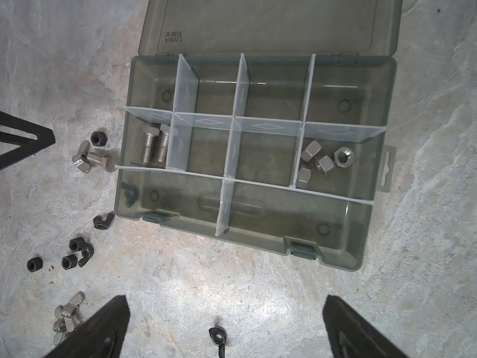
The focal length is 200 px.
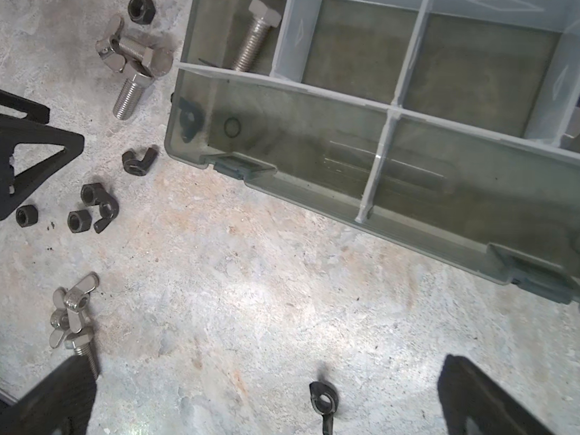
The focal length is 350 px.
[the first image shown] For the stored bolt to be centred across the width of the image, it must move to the right.
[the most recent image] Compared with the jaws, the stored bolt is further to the left in the image.
